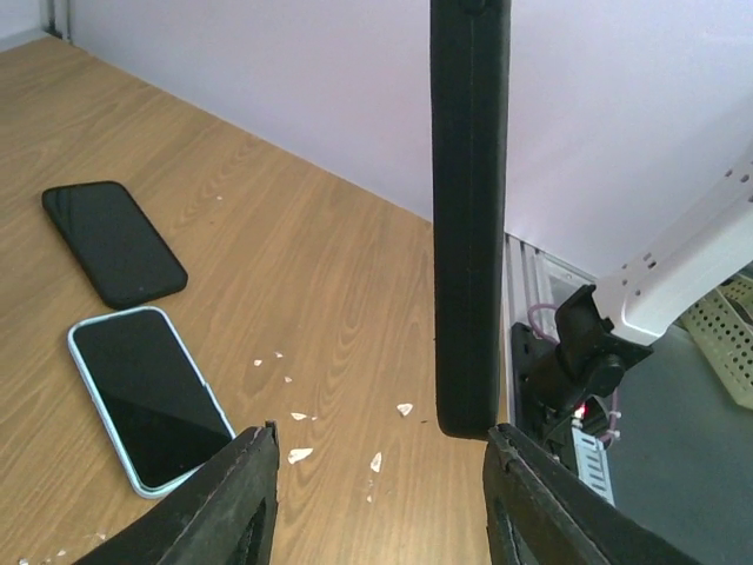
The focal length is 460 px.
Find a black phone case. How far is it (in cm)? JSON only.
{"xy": [119, 303], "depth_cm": 38.8}
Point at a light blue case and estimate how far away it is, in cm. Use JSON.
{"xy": [150, 493], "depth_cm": 30.7}
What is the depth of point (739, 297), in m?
0.91
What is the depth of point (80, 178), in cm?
47.1
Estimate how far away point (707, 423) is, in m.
0.66
